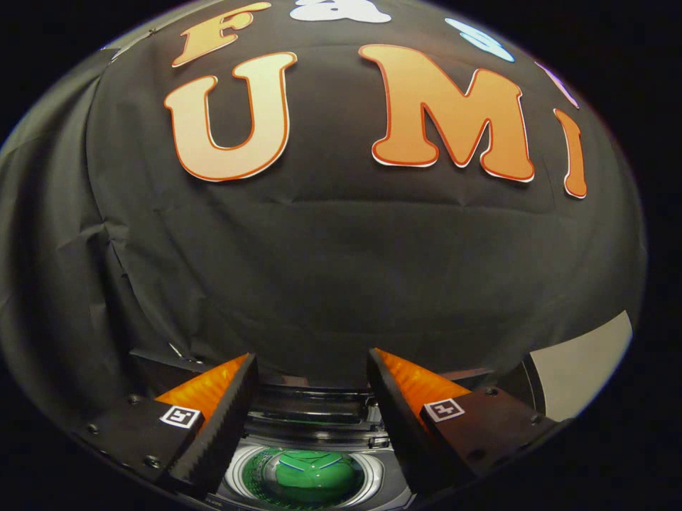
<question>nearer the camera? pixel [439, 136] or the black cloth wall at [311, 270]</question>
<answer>Pixel [439, 136].</answer>
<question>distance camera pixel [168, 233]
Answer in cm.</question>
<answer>52.4cm.</answer>
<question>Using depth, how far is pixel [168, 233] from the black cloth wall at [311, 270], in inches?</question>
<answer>17.0in.</answer>
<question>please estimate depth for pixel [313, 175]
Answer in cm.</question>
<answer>41.7cm.</answer>
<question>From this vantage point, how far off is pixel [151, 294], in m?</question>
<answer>0.542m.</answer>
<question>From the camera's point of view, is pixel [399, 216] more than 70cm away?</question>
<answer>No.</answer>
